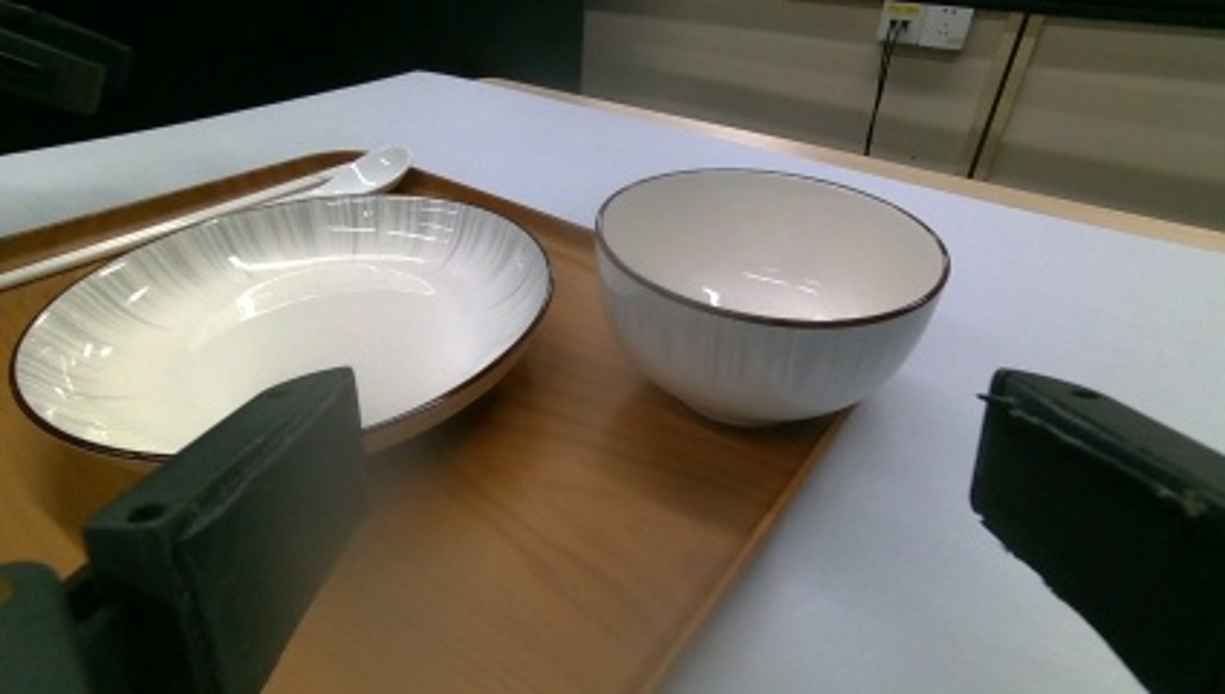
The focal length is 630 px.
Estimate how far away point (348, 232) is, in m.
0.300
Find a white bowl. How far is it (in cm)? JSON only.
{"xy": [772, 299], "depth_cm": 26.6}
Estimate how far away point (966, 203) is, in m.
0.401
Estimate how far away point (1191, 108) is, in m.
1.143
